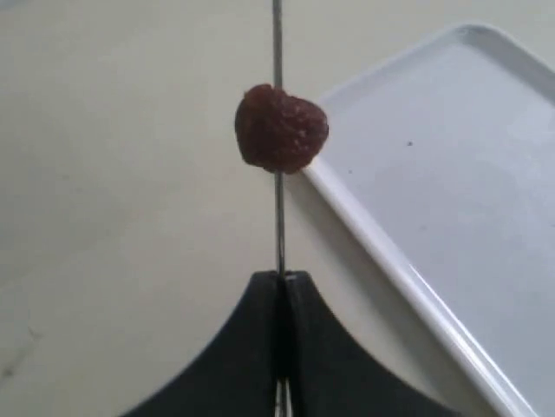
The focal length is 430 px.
(1) Work out how far point x=151, y=360 is from the camera's viewpoint.
a. 135 millimeters b. 238 millimeters
Solution: b.
(2) Work out how far point x=381, y=77 is from the camera's viewpoint.
a. 325 millimeters b. 227 millimeters
Solution: a.
(3) Q: distance between point x=151, y=360 and point x=482, y=39?
a. 479 millimeters b. 224 millimeters c. 328 millimeters
Solution: c.
(4) In terms of distance from the camera, by what margin does point x=77, y=34 exceed point x=13, y=366?
a. 140 millimeters b. 222 millimeters c. 89 millimeters d. 56 millimeters
Solution: a.
(5) Say the depth of point x=34, y=238.
a. 465 millimeters b. 768 millimeters c. 282 millimeters
Solution: c.
